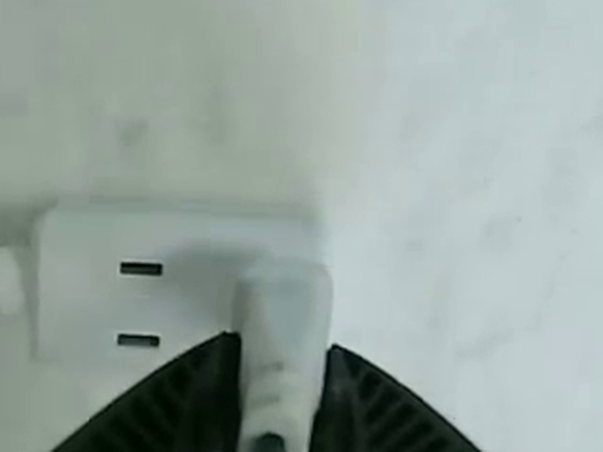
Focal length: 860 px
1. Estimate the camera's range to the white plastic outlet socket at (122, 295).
15.8 cm.
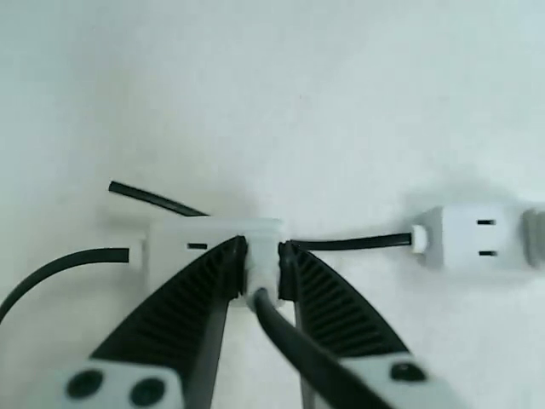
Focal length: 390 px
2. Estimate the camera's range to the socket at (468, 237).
15.3 cm.
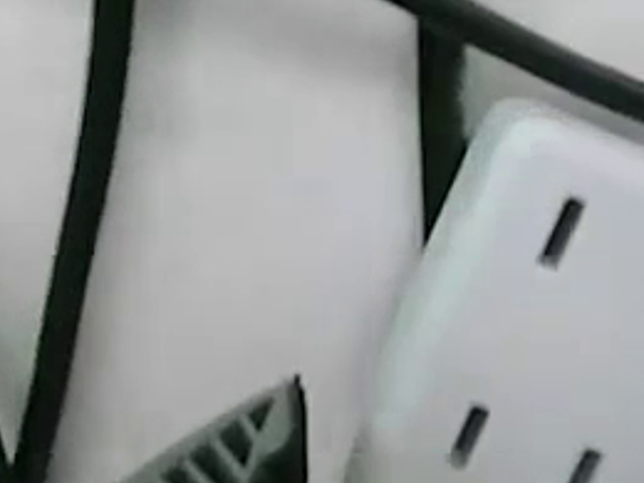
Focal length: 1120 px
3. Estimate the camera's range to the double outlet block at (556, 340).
12.1 cm.
